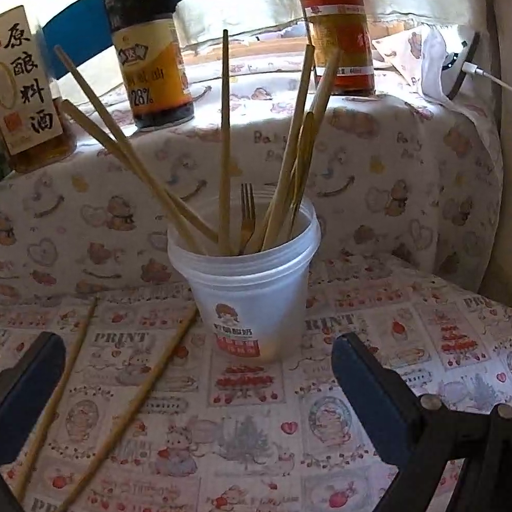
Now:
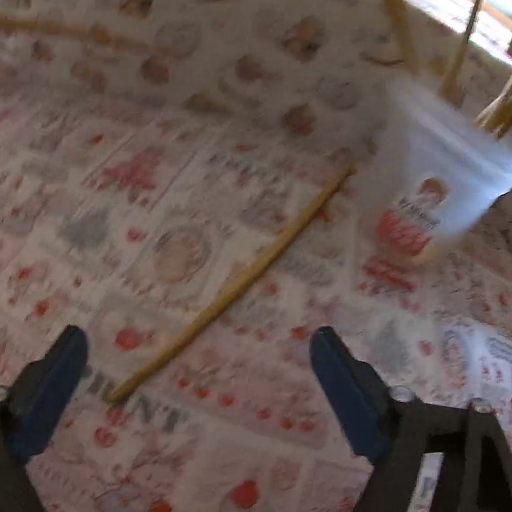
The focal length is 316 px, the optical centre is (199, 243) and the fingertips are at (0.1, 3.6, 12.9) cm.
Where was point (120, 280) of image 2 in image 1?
[49, 447]
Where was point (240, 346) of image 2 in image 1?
[124, 472]
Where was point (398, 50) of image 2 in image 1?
[189, 182]
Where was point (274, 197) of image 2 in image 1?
[141, 354]
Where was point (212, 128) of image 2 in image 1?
[96, 307]
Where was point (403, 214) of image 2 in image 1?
[224, 334]
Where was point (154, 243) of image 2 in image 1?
[65, 418]
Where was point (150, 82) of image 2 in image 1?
[45, 284]
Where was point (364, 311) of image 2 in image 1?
[218, 420]
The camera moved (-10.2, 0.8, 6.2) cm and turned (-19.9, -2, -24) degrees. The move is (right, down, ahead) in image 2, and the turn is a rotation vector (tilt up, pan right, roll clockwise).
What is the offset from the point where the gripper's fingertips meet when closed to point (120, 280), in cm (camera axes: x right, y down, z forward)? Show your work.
Same point in image 1: (49, 447)
Lens distortion: too large to triangulate
Estimated depth ≈ 14.9 cm
Right of the camera = (x - centre x) * depth / focal length = (120 - 199) * 14.9 / 316 = -3.7 cm
Down from the camera = (y - centre y) * depth / focal length = (280 - 243) * 14.9 / 316 = 1.7 cm
From the fingertips = (right, down, depth) - fingertips = (-3.7, 1.7, 14.9) - (0.1, 3.6, 12.9) = (-3.8, -1.9, 2.0) cm
Between the fingers? no
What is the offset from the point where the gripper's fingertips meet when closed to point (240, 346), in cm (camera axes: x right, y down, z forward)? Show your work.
Same point in image 1: (124, 472)
Lens distortion: too large to triangulate
Estimated depth ≈ 13.3 cm
Right of the camera ≈ 1.8 cm
Down from the camera ≈ 4.5 cm
From the fingertips = (right, down, depth) - fingertips = (1.8, 4.5, 13.3) - (0.1, 3.6, 12.9) = (1.7, 0.9, 0.4) cm
Between the fingers? yes
